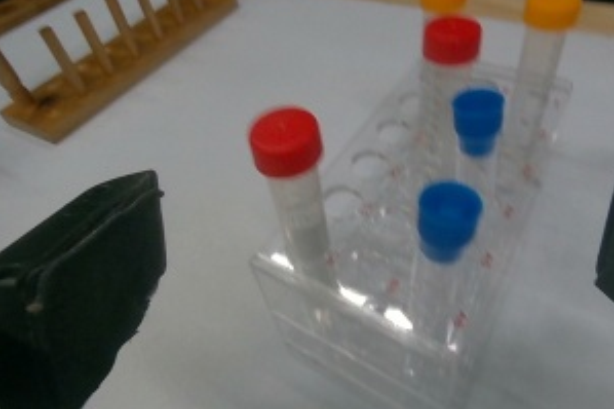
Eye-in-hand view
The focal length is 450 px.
Along the image's vertical axis, the blue cap at (477, 103) is displaced from the orange cap at (553, 3) in this direction: down.
to get centred horizontally in the frame, the orange cap at (553, 3) needs to go left.
For it to be horizontally centred in the picture, the blue cap at (477, 103) would have to travel to the left.
